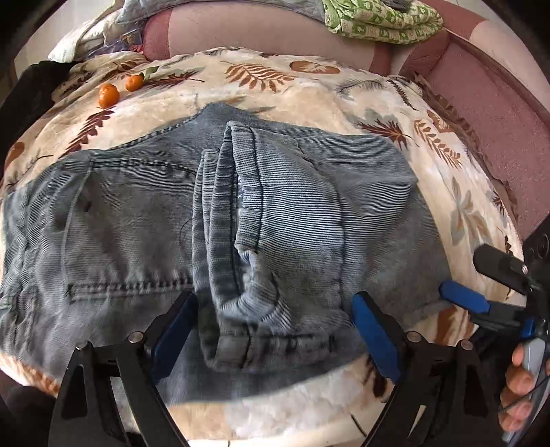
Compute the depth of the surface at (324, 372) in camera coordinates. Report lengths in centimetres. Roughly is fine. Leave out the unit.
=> 12
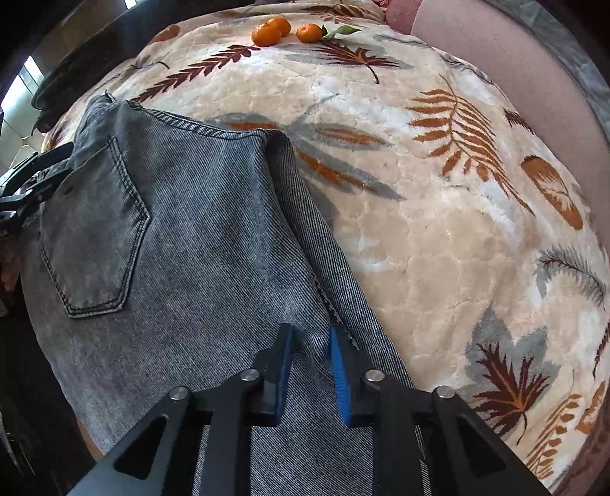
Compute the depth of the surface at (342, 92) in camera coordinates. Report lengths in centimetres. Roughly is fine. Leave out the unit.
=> 15
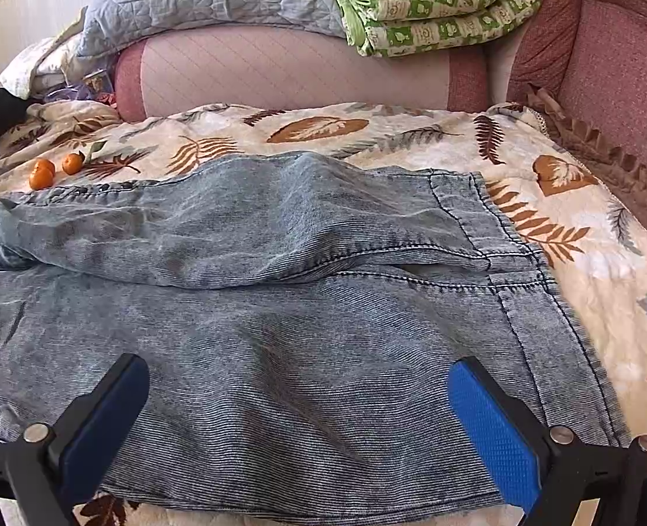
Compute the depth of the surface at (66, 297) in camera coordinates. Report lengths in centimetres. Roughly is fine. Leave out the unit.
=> 24
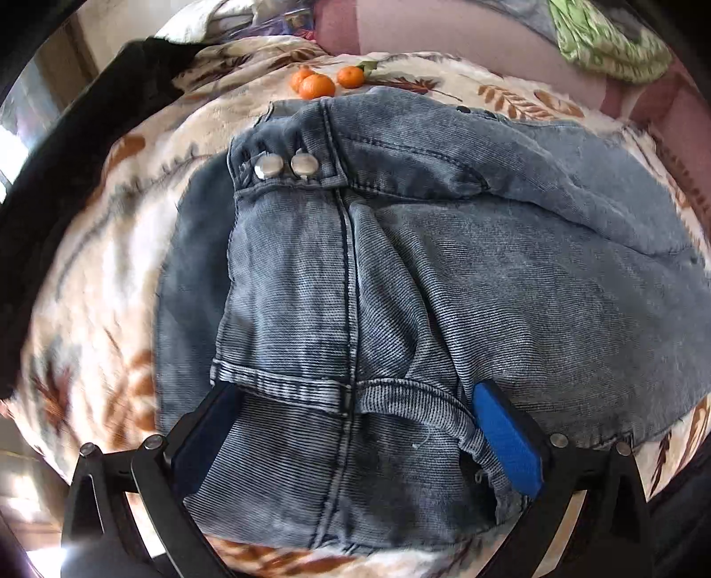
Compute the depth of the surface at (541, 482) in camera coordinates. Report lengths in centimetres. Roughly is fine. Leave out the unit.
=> 5
